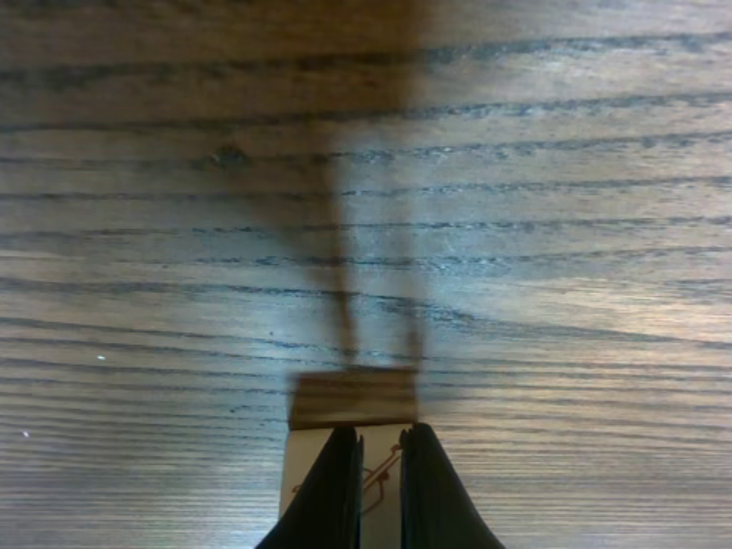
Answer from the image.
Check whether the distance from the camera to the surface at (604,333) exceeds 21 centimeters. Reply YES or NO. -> NO
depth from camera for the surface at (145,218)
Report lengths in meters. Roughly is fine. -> 0.07 meters
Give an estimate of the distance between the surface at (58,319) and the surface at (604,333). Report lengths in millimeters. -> 101 millimeters
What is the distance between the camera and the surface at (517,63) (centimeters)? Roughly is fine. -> 6 centimeters
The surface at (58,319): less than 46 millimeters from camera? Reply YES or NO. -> NO
